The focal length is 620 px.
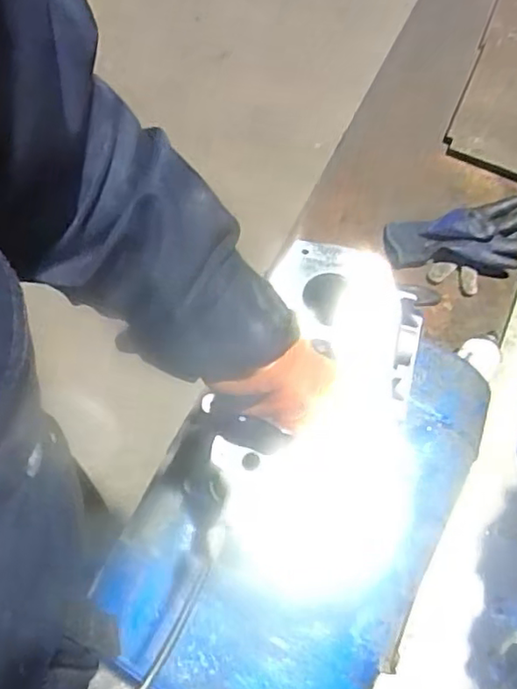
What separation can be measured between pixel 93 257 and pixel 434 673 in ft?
2.281

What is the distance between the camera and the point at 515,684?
0.722m

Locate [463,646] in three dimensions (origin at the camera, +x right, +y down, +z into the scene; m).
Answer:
(0.255, 0.377, 0.765)

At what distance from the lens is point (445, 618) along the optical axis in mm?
785

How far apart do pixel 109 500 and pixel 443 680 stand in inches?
18.37

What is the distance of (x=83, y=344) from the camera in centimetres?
64.4

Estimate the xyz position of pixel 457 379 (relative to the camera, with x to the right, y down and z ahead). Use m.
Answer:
(0.214, 0.038, 0.679)

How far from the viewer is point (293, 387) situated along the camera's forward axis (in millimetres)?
395

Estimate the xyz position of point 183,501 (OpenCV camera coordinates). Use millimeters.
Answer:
(-73, 154, 593)

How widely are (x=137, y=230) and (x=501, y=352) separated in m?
0.716

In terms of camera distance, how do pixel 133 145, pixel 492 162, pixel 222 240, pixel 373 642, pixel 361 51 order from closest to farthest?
pixel 133 145
pixel 222 240
pixel 373 642
pixel 492 162
pixel 361 51

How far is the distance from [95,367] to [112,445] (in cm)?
10.4

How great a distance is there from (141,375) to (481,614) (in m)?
0.524

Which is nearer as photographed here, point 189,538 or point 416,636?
point 189,538

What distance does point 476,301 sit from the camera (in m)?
0.954

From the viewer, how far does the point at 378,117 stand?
1.082 m

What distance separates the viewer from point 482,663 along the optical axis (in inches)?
29.46

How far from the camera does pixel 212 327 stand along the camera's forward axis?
14.66 inches

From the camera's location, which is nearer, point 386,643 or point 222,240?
point 222,240

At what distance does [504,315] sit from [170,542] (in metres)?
0.620

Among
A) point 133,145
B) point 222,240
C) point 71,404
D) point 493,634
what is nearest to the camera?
point 133,145

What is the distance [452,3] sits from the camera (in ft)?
3.882

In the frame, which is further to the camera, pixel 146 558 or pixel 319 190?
pixel 319 190
